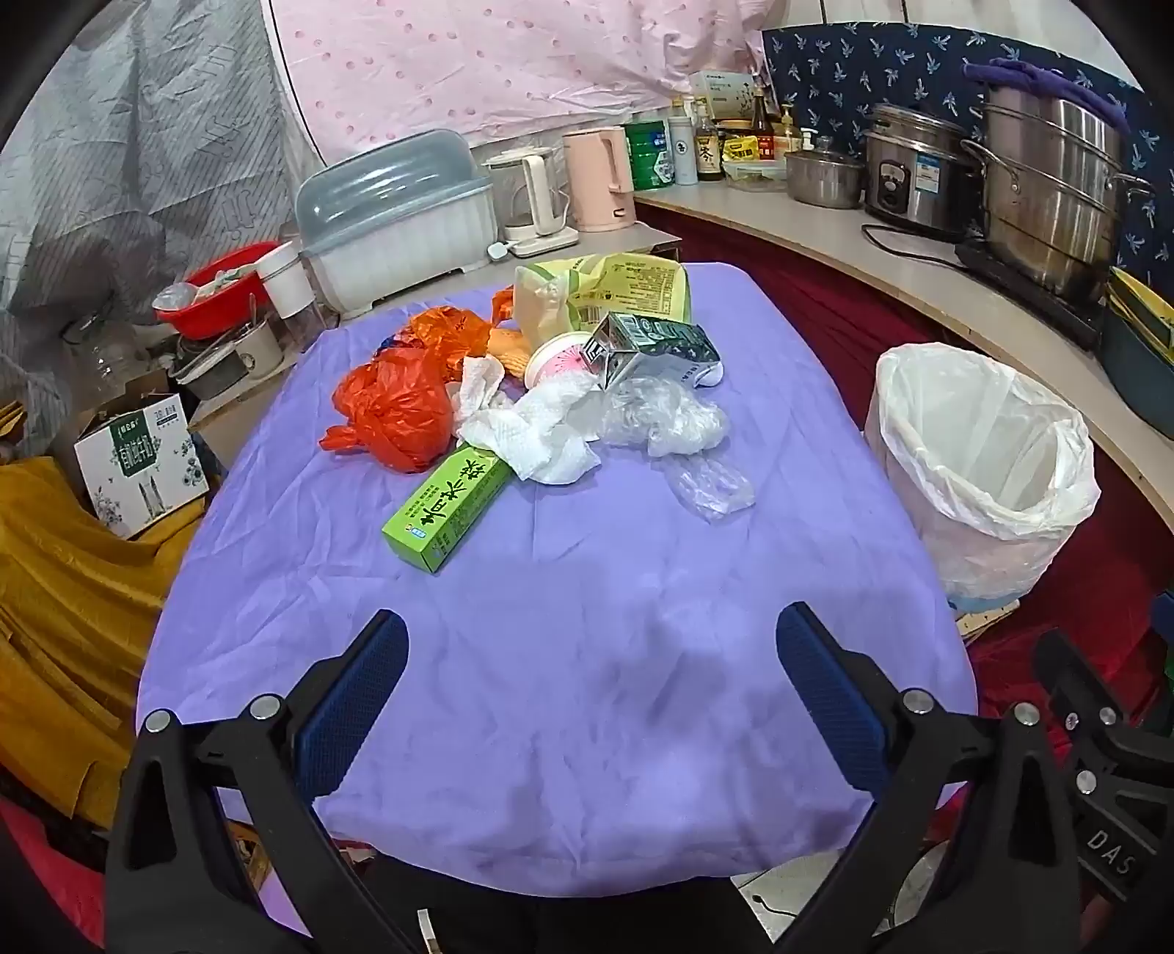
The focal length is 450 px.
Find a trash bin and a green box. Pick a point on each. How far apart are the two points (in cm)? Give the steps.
Trash bin: at (955, 442), depth ≈ 41.1 cm
Green box: at (446, 505), depth ≈ 29.6 cm
Offset in the image plane ≈ 54.1 cm
Depth offset = 41.1 − 29.6 = 11.5 cm
Straight-line distance = √(offset in the image plane² + depth offset²) = √(54.1² + 11.5²) = 55.3 cm
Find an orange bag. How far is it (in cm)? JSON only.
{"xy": [393, 402], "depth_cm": 33.5}
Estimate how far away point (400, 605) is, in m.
0.28
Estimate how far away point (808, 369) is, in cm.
40.7
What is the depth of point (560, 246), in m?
0.83
